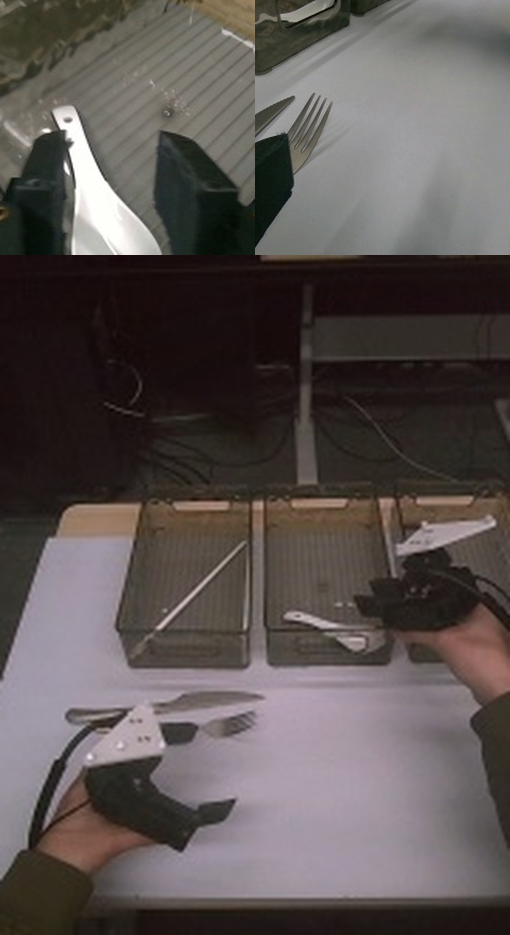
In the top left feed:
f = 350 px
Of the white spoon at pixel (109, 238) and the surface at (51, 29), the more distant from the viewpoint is the surface at (51, 29).
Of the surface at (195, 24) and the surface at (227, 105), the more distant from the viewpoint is the surface at (195, 24).
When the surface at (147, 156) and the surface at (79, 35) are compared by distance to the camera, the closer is the surface at (147, 156).
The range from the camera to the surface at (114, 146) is 22.8 cm.
